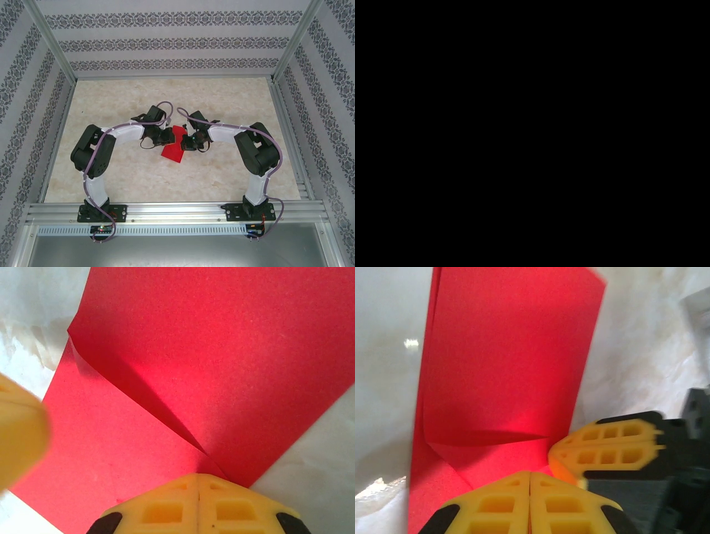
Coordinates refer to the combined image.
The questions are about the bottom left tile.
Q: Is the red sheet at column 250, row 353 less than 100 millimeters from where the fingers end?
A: Yes
